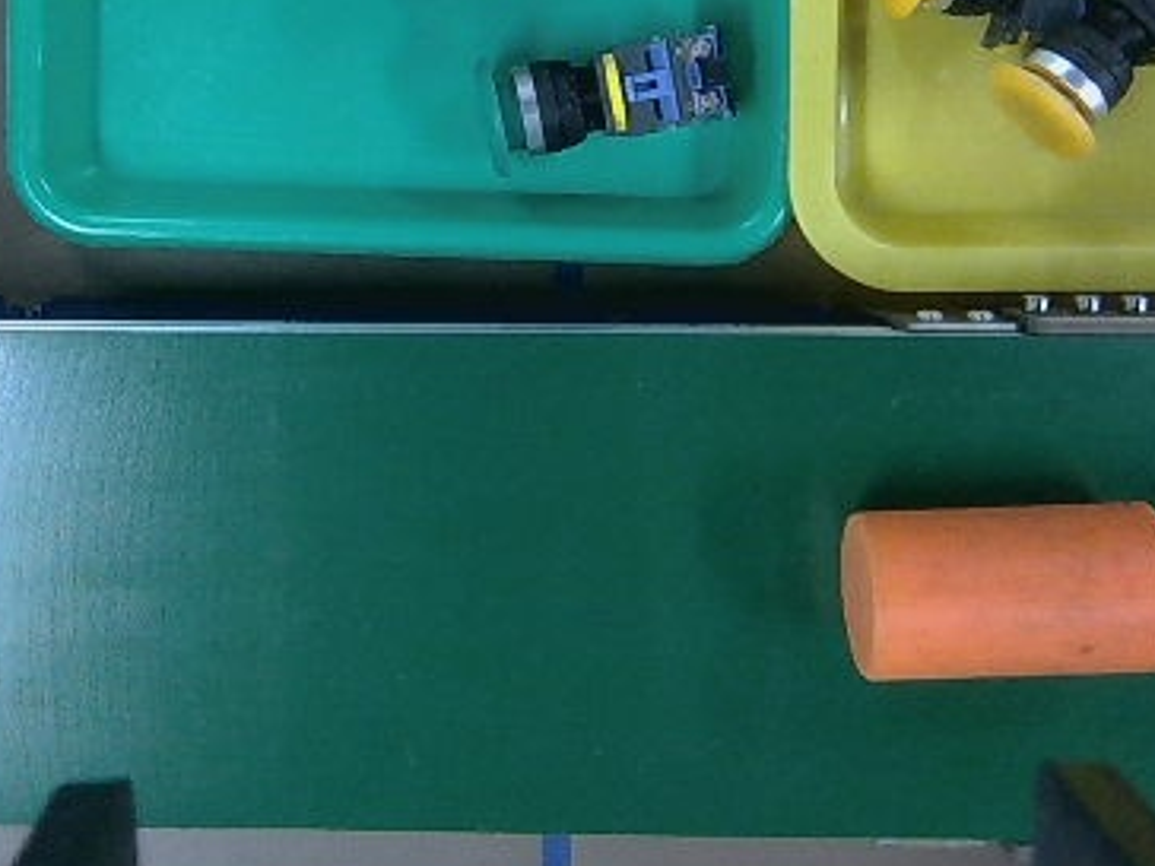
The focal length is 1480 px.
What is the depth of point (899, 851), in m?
0.506
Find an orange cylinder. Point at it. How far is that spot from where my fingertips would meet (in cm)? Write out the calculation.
Where the fingertips would meet: pixel (575, 804), depth ≈ 16.0 cm
Orange cylinder: pixel (991, 591), depth ≈ 40.4 cm
Ahead = object depth − fingertip depth = 40.4 − 16.0 = 24.4 cm
Right of the fingertips ≈ 13.2 cm
Down from the fingertips ≈ 3.0 cm
Total distance = √(ahead² + right² + down²) = √(24.4² + 13.2² + 3.0²) = 27.9 cm
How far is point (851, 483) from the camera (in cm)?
42.8
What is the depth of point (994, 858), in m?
0.505
